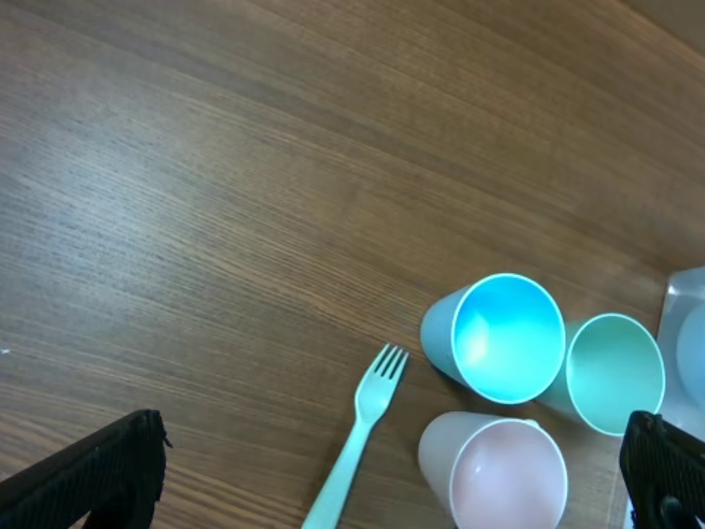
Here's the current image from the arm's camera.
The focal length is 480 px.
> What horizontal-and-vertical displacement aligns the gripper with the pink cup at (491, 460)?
Right 59 mm and down 164 mm.
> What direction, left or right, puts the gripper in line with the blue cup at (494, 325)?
Right.
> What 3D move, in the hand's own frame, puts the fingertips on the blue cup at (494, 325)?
Right 72 mm, down 122 mm and forward 226 mm.
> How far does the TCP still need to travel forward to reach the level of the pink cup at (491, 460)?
Around 139 mm.
